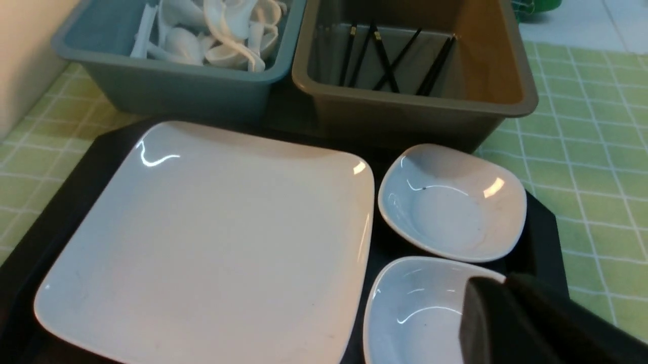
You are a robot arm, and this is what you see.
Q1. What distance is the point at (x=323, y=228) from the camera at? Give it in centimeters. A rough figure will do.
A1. 41 cm.

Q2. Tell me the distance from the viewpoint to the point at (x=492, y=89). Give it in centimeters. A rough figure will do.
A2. 49 cm.

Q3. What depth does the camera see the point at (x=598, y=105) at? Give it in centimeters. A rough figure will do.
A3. 56 cm.

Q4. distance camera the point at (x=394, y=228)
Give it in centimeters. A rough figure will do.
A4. 38 cm.

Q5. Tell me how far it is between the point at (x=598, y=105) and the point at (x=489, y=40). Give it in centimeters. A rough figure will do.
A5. 17 cm.

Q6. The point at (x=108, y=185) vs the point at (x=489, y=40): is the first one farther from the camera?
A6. No.

